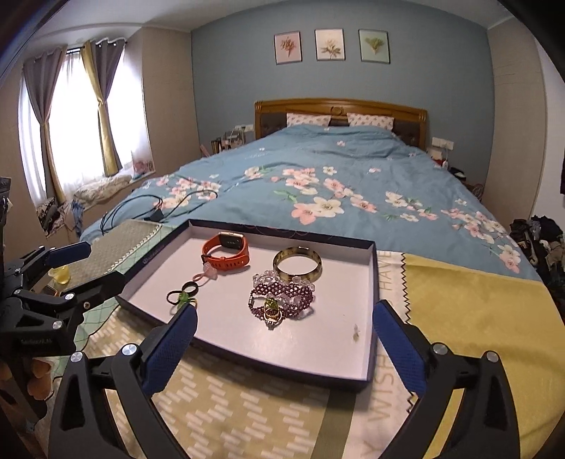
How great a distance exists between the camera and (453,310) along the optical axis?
19.1cm

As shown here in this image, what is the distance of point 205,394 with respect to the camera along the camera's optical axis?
0.473 ft

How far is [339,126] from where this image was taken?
1771 mm

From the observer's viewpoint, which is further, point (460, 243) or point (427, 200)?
point (427, 200)

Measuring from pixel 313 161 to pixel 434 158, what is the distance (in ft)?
5.528

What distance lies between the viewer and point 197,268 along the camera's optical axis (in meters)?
0.282

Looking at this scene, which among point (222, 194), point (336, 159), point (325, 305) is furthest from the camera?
point (336, 159)

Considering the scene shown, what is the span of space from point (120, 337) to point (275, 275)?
0.206 meters

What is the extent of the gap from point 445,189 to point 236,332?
104.2 centimetres

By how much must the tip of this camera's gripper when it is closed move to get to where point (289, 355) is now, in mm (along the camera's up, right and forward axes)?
(-63, 4, 49)

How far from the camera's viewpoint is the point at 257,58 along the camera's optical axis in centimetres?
174.7

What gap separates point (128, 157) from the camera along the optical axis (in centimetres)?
197.9

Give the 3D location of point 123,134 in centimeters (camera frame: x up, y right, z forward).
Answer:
(128.7, -186.5, 177.0)

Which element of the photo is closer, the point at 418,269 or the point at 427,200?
the point at 418,269

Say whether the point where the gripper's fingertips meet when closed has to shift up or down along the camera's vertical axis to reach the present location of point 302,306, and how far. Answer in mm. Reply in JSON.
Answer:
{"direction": "down", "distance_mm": 25}

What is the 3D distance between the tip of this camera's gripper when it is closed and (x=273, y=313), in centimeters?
9.4

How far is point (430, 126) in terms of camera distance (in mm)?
1548

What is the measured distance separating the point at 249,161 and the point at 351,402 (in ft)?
3.485

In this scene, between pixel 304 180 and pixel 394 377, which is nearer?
pixel 394 377

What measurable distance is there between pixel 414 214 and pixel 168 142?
262.0cm

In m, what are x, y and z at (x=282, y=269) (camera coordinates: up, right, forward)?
(-0.031, -0.001, 0.275)

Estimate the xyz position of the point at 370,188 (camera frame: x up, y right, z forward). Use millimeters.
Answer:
(218, 339, 776)

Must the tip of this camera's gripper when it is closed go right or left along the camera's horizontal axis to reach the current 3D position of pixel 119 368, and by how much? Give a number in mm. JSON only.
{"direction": "left", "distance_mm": 58}

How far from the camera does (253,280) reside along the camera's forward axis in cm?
25.5

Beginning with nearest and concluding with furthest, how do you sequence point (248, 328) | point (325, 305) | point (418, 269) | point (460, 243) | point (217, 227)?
point (248, 328)
point (325, 305)
point (418, 269)
point (217, 227)
point (460, 243)

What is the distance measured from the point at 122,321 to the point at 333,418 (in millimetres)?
253

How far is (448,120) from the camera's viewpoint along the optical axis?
1.423 m
